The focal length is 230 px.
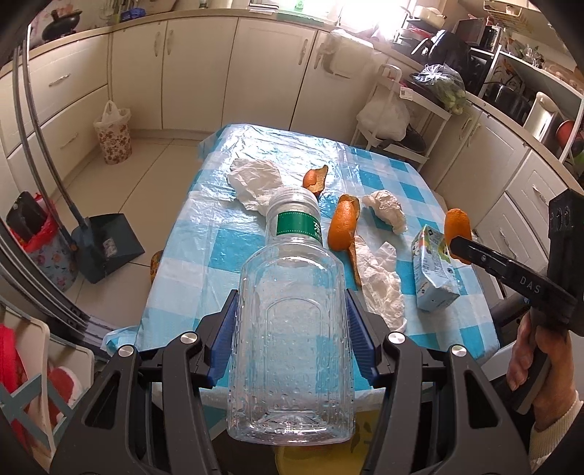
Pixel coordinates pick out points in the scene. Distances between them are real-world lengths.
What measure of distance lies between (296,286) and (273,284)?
0.035 feet

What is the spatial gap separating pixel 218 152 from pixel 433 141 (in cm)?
105.3

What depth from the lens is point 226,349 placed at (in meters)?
0.087

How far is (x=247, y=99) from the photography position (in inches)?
38.47

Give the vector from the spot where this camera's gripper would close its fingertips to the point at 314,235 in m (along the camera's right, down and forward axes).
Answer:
(0.015, -0.036, 0.005)

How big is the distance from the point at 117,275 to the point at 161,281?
59.6 cm

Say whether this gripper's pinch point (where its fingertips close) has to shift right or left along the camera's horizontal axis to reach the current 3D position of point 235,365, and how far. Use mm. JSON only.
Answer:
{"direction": "left", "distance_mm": 23}

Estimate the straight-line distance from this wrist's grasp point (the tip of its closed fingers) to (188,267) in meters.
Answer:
0.130

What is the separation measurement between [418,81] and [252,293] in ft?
3.623

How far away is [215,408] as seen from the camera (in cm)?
14.3

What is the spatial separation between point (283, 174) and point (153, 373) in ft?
1.106

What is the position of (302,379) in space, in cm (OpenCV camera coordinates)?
(0.5, 5.5, 7.4)

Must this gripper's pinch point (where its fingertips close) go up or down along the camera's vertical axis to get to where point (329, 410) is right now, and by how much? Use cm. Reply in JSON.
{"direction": "down", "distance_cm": 3.1}

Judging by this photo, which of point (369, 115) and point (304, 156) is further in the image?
point (369, 115)

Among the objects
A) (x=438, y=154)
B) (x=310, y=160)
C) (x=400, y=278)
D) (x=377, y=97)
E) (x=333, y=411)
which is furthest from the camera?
(x=438, y=154)

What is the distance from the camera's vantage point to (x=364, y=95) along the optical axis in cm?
92.3

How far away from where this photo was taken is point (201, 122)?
1.065 metres

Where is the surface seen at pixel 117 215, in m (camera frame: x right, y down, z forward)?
(-0.682, -0.087, 0.694)

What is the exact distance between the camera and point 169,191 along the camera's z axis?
2.874 ft

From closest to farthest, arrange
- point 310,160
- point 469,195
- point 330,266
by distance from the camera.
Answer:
point 330,266, point 310,160, point 469,195

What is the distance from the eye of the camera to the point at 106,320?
1.547 ft

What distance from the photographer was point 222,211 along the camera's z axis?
0.272 meters

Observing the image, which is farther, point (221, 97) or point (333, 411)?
point (221, 97)

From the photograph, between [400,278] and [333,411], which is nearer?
[333,411]

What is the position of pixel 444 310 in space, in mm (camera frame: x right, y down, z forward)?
(218, 104, 250)

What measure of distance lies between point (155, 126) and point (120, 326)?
110.5 centimetres

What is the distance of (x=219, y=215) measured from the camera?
0.876ft
